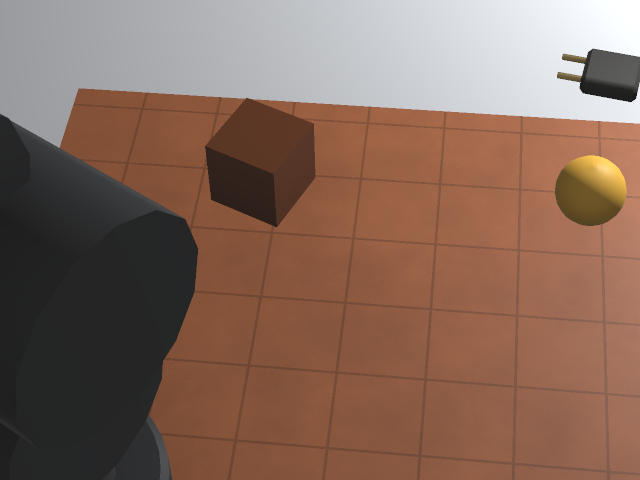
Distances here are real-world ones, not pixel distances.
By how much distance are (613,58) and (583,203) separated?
0.15 m

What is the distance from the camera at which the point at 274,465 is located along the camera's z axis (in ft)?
2.49

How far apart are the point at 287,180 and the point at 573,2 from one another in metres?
0.28

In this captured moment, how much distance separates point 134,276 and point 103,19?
0.53m

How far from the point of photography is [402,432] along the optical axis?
77.0 cm

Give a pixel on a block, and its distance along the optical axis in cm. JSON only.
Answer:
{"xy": [261, 161], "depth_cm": 84.0}

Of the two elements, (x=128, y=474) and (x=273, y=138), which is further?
(x=273, y=138)

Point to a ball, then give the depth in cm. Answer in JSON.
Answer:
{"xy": [590, 190], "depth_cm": 83.5}

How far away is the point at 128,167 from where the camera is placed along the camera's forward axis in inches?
35.65

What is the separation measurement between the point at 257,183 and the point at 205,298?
3.01 inches

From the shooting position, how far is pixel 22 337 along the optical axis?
475 mm

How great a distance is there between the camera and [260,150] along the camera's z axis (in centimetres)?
84.6

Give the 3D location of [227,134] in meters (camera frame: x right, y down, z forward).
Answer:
(-0.056, -0.064, 0.855)

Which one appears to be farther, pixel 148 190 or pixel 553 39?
pixel 553 39

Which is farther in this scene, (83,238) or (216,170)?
(216,170)

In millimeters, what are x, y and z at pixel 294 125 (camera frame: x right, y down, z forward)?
(-16, -70, 859)

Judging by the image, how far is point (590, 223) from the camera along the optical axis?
2.782ft

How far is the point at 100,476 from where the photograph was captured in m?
0.65

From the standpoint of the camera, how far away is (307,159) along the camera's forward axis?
87.3 centimetres
